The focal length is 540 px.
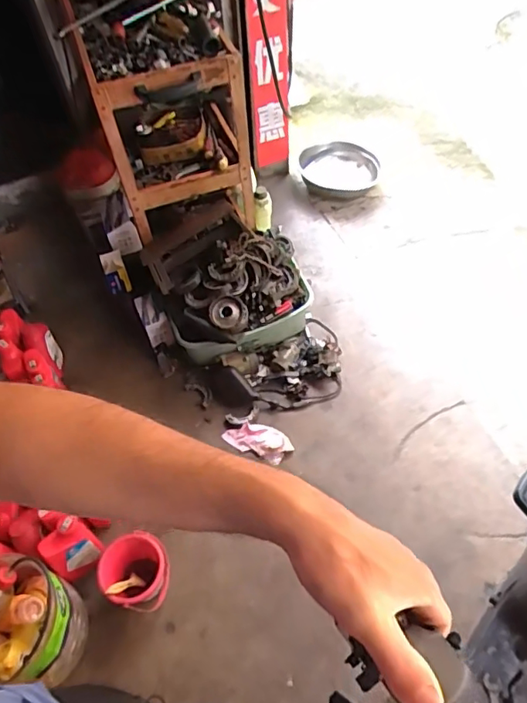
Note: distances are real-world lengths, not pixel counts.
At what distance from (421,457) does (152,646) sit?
85.4 cm

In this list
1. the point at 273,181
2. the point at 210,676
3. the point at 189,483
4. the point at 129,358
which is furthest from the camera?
the point at 273,181

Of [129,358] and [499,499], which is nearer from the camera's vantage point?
[499,499]

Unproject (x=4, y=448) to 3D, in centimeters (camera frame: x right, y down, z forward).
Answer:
(-17.7, 6.6, 36.9)

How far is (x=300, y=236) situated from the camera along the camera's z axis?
200.5 cm

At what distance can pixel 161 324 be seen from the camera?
66.32 inches

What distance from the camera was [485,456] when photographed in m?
1.53

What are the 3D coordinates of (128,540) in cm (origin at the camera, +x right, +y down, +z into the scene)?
(-33.5, 46.9, 133.8)

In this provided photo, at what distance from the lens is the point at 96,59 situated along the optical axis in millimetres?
1284

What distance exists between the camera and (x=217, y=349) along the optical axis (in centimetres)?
163.2

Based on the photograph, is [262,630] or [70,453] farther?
[262,630]

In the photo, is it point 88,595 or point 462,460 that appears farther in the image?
point 462,460

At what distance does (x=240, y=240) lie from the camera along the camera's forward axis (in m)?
1.62

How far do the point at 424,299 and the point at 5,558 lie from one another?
1.60 m

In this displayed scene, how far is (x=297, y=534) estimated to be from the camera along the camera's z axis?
33.1 cm

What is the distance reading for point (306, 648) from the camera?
128.7cm

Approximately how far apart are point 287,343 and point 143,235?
564 millimetres

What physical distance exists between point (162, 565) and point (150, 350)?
2.269ft

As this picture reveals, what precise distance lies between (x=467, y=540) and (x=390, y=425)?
36.5 cm

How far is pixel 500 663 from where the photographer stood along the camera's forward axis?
0.96 metres

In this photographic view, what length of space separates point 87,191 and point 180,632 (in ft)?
4.92

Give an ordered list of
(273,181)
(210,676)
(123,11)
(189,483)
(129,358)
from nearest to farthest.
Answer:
(189,483)
(210,676)
(123,11)
(129,358)
(273,181)

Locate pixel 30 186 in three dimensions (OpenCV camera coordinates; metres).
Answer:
(-0.907, -0.642, 2.098)
